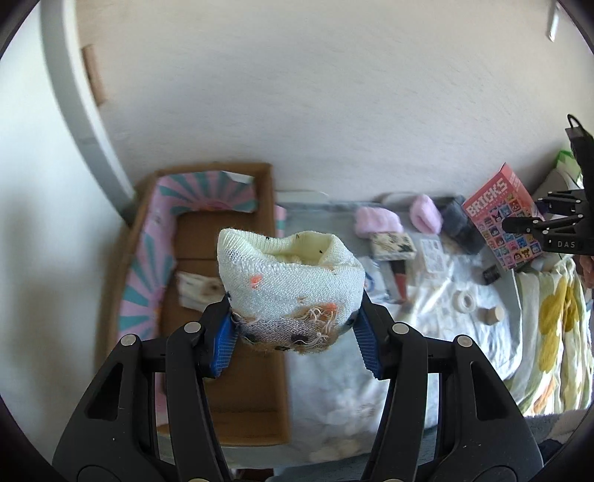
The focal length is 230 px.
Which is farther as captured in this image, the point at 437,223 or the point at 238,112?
the point at 437,223

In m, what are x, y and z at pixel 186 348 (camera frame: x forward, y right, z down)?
(0.063, -0.037, 0.038)

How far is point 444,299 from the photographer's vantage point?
0.990 ft

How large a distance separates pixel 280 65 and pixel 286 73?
1.1 cm

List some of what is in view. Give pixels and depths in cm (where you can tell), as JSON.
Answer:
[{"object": "tape roll", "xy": [466, 300], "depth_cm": 29.9}, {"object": "light bedspread", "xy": [428, 331], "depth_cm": 27.3}, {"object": "small paper packet", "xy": [197, 289], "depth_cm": 25.1}, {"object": "cardboard box", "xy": [260, 371], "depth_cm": 23.0}, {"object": "rolled white sock", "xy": [290, 274], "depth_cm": 8.4}, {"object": "wooden cylinder", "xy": [492, 315]}]

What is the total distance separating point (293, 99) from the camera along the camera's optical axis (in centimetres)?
20.1

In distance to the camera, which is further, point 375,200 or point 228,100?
point 375,200

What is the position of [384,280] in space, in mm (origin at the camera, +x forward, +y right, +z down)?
(309, 128, 65)

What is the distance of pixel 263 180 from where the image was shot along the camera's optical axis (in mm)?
278

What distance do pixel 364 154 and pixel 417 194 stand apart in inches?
4.97

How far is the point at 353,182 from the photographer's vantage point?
0.976 ft

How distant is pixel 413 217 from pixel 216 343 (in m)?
0.368

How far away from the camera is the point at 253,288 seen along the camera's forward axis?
83mm

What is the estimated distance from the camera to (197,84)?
17.6 cm

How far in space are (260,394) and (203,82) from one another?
0.342 metres

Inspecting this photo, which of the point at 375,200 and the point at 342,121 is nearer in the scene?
the point at 342,121

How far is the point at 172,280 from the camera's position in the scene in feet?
0.892

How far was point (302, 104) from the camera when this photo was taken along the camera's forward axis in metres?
0.206
